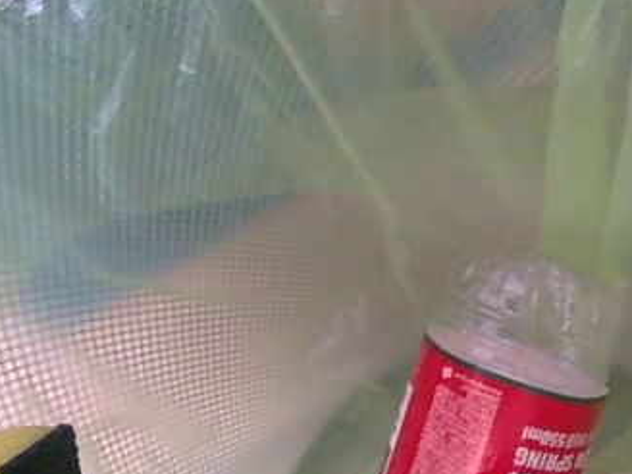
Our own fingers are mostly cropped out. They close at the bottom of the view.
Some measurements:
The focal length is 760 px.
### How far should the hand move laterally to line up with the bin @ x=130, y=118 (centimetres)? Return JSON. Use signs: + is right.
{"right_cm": -6.3}

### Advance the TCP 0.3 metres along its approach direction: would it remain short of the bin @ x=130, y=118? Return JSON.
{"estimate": false}

